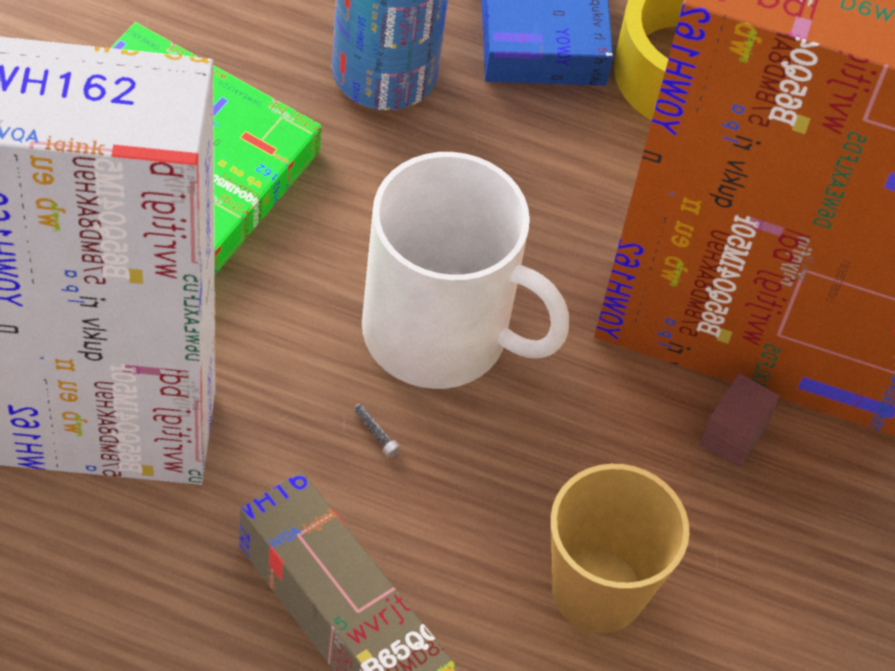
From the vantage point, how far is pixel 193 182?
3.138 feet

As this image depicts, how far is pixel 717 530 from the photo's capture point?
120.3cm

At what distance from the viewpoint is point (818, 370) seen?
121.7cm

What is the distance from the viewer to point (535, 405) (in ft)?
4.05

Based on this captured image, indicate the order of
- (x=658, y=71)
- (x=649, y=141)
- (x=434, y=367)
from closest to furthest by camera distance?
(x=649, y=141), (x=434, y=367), (x=658, y=71)

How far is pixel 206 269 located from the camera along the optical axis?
1064 millimetres

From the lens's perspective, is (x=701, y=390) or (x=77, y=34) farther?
(x=77, y=34)

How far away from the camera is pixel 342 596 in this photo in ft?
3.65

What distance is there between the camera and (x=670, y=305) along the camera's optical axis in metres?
1.21

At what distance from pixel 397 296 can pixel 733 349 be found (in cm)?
19.7

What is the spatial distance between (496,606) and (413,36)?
0.34m

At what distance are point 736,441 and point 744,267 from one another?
10.5 cm

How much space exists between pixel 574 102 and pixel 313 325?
232 mm

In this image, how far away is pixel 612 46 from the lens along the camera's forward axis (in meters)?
1.38

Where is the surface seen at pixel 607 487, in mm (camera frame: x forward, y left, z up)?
(1141, -83, -79)

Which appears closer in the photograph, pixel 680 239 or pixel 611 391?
pixel 680 239

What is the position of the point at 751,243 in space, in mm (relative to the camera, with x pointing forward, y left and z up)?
(1145, -159, 48)

